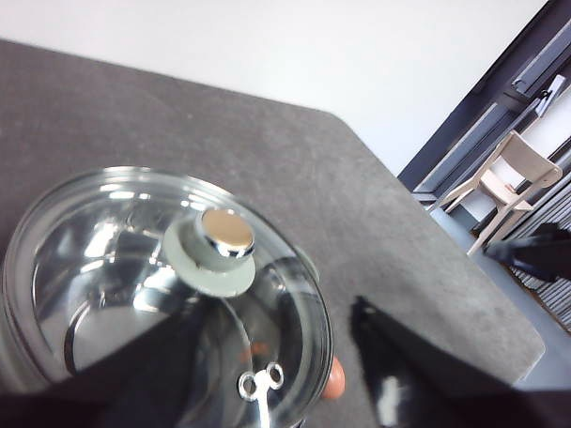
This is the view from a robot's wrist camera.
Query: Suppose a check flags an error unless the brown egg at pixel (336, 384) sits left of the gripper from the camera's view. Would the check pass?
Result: no
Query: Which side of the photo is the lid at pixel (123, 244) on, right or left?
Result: left
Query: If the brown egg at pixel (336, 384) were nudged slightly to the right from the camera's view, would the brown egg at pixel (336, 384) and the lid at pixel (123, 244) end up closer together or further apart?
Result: further apart
